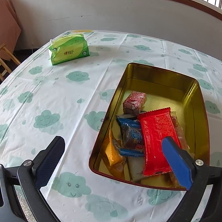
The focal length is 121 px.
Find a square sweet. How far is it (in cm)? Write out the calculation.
Position in the image: (134, 102)
Opposite edges: (123, 101), (143, 105)
Span in pixels = √((143 − 123)² + (105 − 101)²) = 20 px
True span ≈ 3.7 cm
Depth = focal length × true span / span in pixels = 121 × 3.7 / 20 = 22.4 cm
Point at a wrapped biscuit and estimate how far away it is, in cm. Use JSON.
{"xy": [131, 136], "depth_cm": 16.8}
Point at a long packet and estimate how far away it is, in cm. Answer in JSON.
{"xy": [155, 138], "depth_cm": 16.4}
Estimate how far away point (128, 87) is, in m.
0.284
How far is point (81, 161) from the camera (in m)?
0.181
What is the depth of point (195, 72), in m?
0.334
